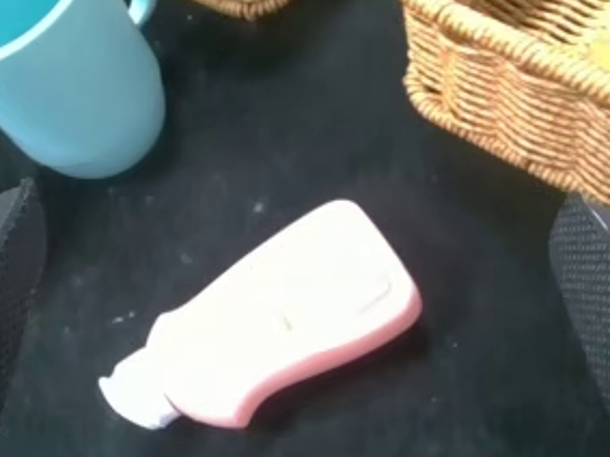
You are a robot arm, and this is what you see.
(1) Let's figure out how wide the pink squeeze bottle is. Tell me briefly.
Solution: About 45 millimeters.
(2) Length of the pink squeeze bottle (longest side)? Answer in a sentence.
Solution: I'd say 111 millimeters.
